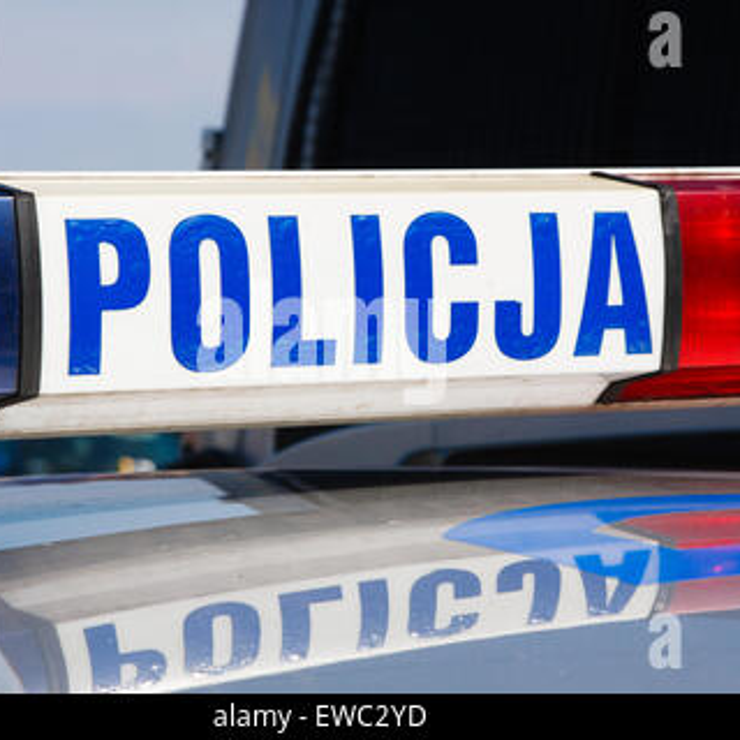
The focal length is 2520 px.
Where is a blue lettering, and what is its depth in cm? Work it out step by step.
Position in the image: (93, 287)
Opposite edges: (82, 373), (114, 218)
Span in the image = sqrt((114 - 82)^2 + (373 - 218)^2) = 158 px
True span ≈ 9.0 cm
Distance = focal length * true span / span in the image = 2520 * 9.0 / 158 = 143.5 cm
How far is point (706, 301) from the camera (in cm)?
154.3
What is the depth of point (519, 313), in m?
1.505
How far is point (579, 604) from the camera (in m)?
1.345
